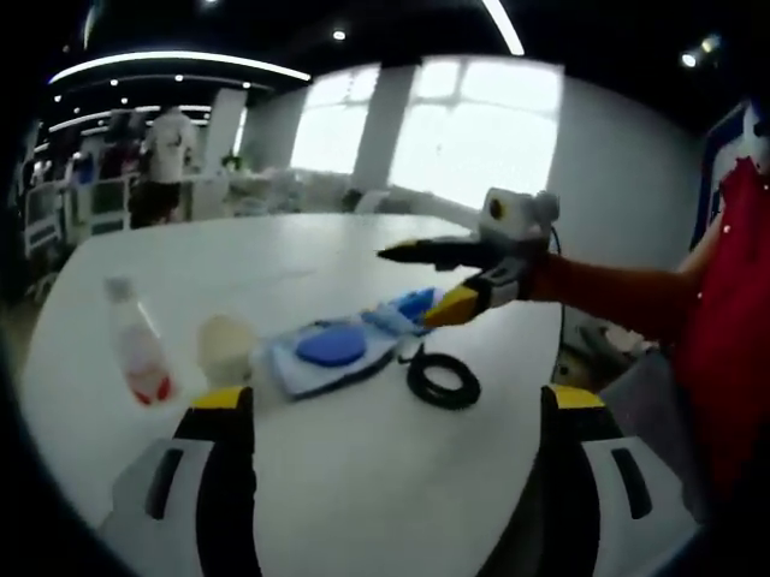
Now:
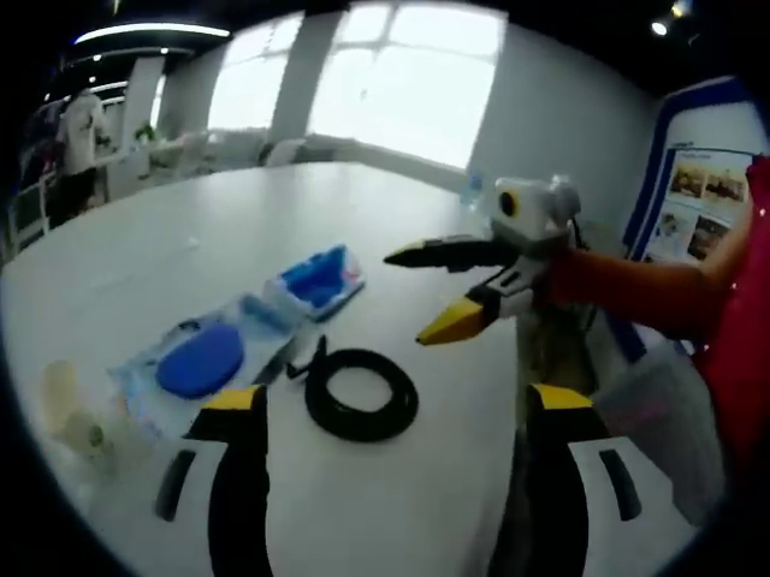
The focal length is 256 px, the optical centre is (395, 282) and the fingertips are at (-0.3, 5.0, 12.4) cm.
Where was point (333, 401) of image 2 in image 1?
[428, 379]
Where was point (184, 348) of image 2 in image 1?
[318, 336]
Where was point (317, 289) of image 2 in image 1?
[416, 314]
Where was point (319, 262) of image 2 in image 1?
[416, 297]
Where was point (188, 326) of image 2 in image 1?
[320, 324]
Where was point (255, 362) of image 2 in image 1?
[375, 351]
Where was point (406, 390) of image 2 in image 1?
[472, 383]
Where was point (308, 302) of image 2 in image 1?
[411, 321]
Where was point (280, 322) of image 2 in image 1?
[393, 330]
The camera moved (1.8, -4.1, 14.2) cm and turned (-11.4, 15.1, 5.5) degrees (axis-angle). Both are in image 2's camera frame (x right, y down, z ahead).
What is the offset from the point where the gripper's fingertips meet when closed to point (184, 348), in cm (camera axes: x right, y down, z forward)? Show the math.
Match in image 1: (318, 336)
Lens distortion: too large to triangulate
Estimated depth ≈ 18.7 cm
Right of the camera ≈ -21.4 cm
Down from the camera ≈ 6.7 cm
From the fingertips = (right, down, depth) - fingertips = (-21.4, 6.7, 18.7) - (-0.3, 5.0, 12.4) = (-21.1, 1.7, 6.3) cm
Between the fingers? no
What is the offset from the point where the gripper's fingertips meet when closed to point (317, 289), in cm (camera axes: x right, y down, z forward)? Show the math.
Match in image 1: (416, 314)
Lens distortion: too large to triangulate
Estimated depth ≈ 32.6 cm
Right of the camera ≈ -10.3 cm
Down from the camera ≈ 0.9 cm
From the fingertips = (right, down, depth) - fingertips = (-10.3, 0.9, 32.6) - (-0.3, 5.0, 12.4) = (-10.0, -4.1, 20.2) cm
Between the fingers? no
